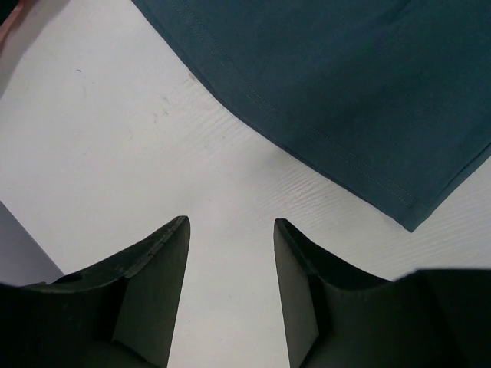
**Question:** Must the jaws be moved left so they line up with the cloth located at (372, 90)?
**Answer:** no

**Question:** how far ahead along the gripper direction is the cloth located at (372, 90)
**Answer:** 3.7 inches

